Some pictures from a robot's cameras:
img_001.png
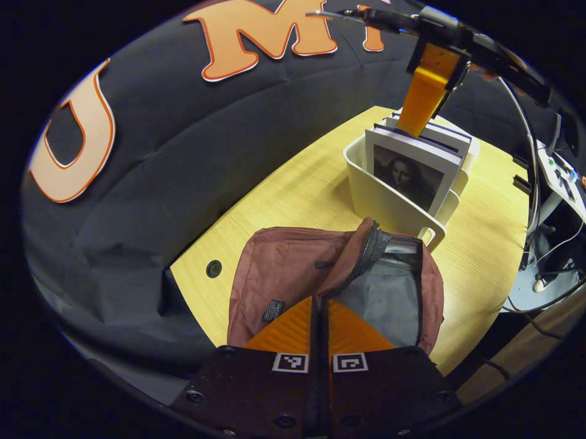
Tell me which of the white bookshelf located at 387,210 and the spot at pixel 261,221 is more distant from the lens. The spot at pixel 261,221.
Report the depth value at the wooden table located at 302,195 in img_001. ~557mm.
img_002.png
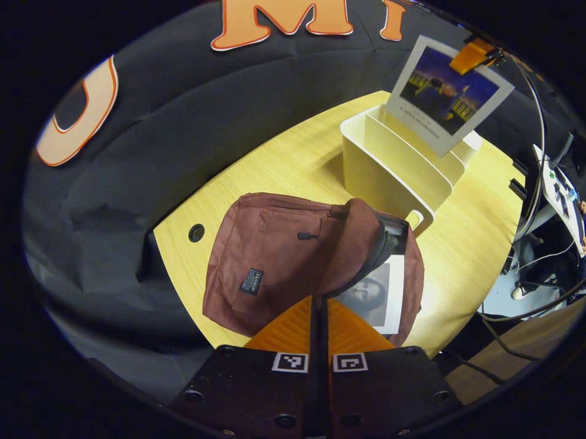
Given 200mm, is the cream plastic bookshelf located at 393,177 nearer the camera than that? No.
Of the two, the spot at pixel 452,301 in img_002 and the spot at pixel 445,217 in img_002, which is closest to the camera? The spot at pixel 452,301 in img_002.
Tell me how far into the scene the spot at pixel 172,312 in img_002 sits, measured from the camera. ~476mm.
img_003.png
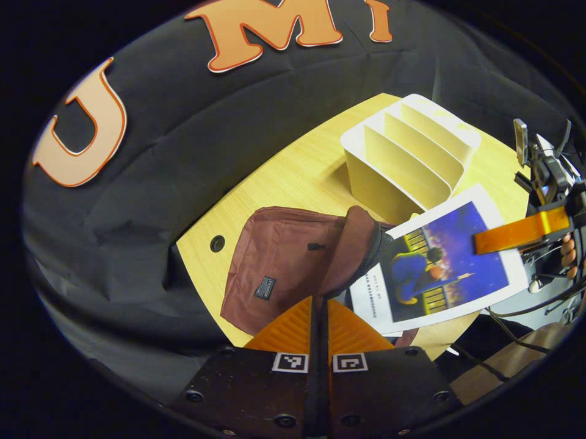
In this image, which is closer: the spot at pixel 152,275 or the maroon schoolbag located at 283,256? The maroon schoolbag located at 283,256.
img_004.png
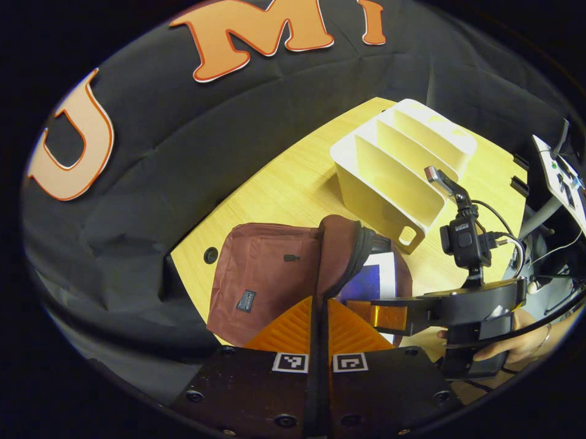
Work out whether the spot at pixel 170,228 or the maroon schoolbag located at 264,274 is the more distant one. The spot at pixel 170,228.
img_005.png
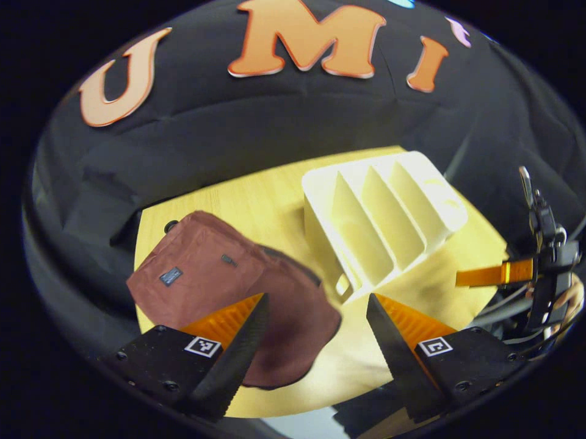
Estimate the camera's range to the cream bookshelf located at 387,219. ~426mm.
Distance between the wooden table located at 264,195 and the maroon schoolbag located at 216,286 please ~360mm.
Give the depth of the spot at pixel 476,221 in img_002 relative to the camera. ~341mm.
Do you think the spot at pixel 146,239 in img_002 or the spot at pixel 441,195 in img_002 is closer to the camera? The spot at pixel 441,195 in img_002.
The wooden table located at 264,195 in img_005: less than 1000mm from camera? Yes.
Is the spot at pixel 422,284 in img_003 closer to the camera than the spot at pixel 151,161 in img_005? Yes.
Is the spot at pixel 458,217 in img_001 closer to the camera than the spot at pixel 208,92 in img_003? No.
